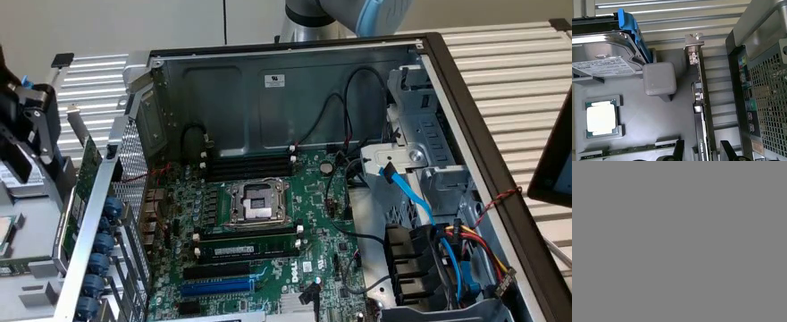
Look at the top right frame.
Along the camera's viewing axis, the plain grey block at [659, 78] is 154 millimetres out.
The hard drive at [593, 57] sits 190 millimetres from the camera.
Seen from the camera, the open computer case at [776, 105] lies at a depth of 188 millimetres.
Relative to the camera, the memory stick at [624, 150] sits at a depth of 266 millimetres.
The gpu at [701, 105] is at a depth of 213 millimetres.
